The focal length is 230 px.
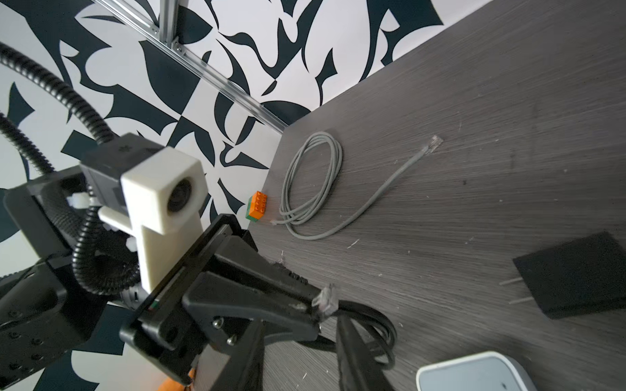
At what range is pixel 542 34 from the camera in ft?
0.821

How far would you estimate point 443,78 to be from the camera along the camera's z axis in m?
0.329

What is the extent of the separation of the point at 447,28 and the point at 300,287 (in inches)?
16.80

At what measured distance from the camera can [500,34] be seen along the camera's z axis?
28.8 centimetres

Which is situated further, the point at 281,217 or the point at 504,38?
the point at 281,217

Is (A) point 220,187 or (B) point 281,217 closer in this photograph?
(B) point 281,217

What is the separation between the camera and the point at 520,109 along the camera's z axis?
23.5 centimetres

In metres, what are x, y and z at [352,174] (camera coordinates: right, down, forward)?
(0.066, -0.034, 0.397)

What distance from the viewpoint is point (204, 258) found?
15.2 cm

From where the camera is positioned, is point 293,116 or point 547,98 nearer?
point 547,98

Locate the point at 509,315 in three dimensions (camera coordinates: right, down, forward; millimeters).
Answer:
(148, 85, 181)

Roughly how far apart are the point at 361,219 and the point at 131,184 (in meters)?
0.286

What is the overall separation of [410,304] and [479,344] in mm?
61

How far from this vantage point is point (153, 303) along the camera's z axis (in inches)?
5.12

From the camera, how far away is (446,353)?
0.199 metres

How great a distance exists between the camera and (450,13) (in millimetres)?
379

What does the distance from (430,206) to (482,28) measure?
23.9 centimetres

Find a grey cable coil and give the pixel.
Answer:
(313,180)
